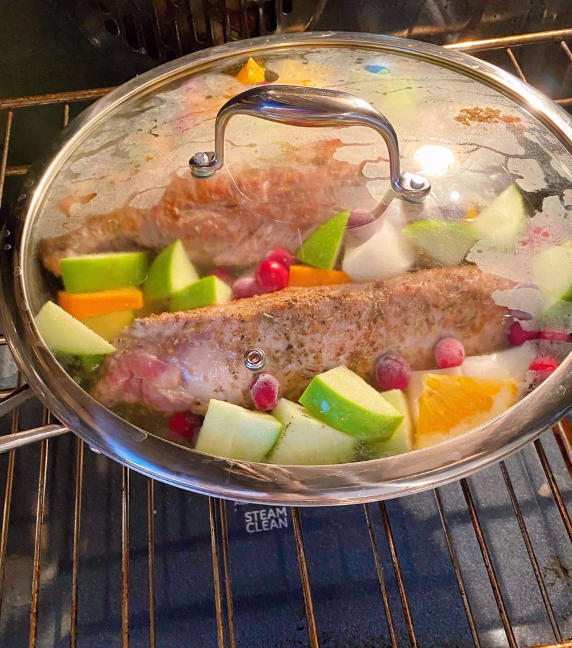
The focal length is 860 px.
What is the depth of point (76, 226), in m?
0.458
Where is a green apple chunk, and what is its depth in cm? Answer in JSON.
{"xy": [350, 405], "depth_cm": 41.3}
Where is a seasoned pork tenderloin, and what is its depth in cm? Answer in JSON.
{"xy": [301, 336], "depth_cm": 43.1}
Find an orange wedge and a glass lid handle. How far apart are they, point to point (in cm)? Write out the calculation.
Orange wedge: pixel (459, 404), depth ≈ 41.5 cm
Glass lid handle: pixel (313, 116), depth ≈ 41.5 cm
Offset across the image ≈ 15.6 cm
Depth offset = 41.5 - 41.5 = 0.0 cm
Total distance = sqrt(offset across the image^2 + depth offset^2) = sqrt(15.6^2 + 0.0^2) = 15.6 cm
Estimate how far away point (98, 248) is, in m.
0.451
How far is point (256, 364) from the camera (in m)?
0.425
